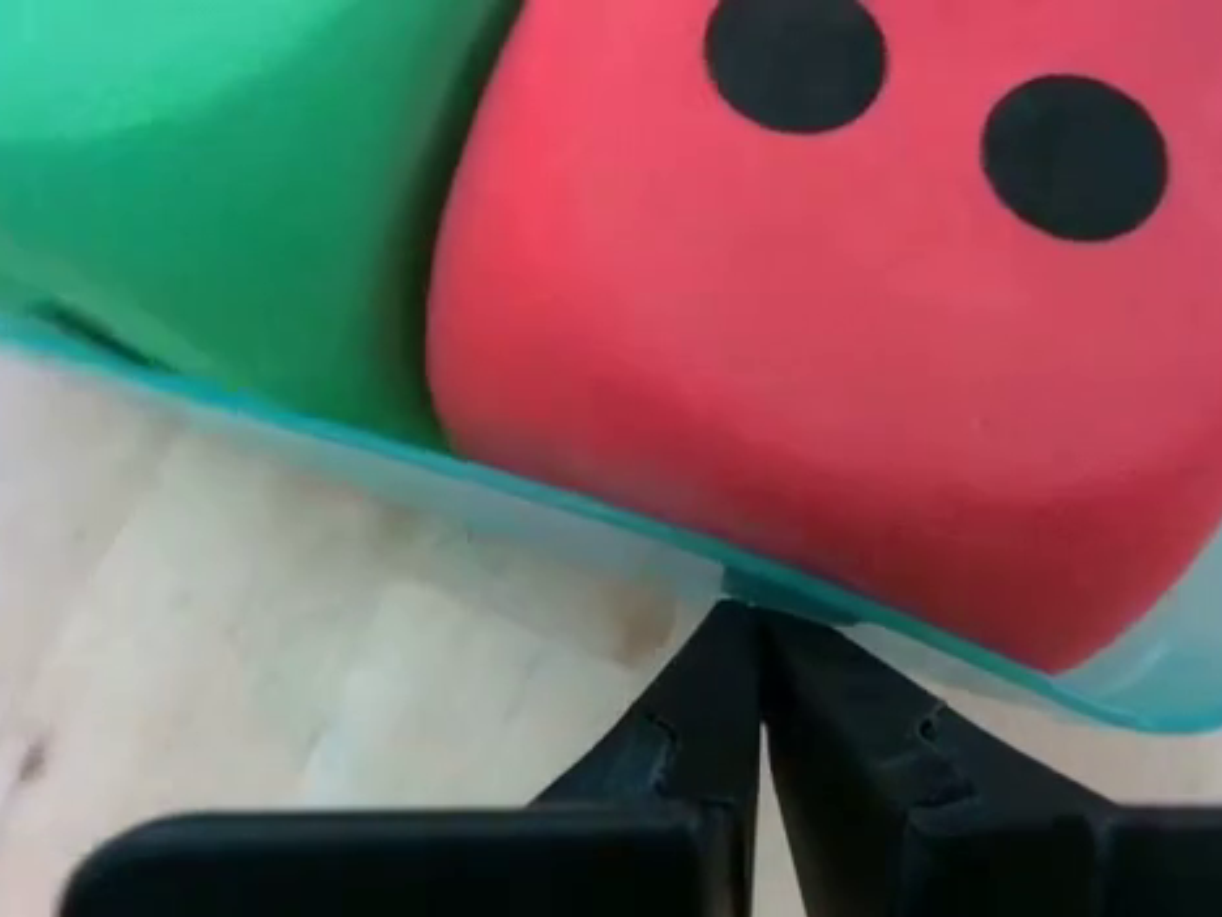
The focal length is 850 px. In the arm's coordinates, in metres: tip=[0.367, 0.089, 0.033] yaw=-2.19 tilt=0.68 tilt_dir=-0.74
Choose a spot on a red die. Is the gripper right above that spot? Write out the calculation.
Red die: pixel (886, 343)
Where the gripper would land: (761, 626)
Gap right in the picture ≈ 0.005 m
Gap up in the picture ≈ 0.019 m
Picture right, in the arm's axes = (cos(yaw), sin(yaw)) = (cos(-2.19), sin(-2.19)) = (-0.580, -0.814)
Picture up, in the arm's axes = (-sin(yaw), cos(yaw)) = (0.814, -0.580)
Move = gap right × picture right + gap up × picture up = 0.005 × (-0.580, -0.814) + 0.019 × (0.814, -0.580) = (0.013, -0.015) m
Goal = tip + move = (0.367, 0.089) + (0.013, -0.015) = (0.380, 0.074) m
Distance to move = √(0.013² + (-0.015)²) = 0.01985 m
Lined up (within 0.02 m)? 0.01985 < 0.02, so yes
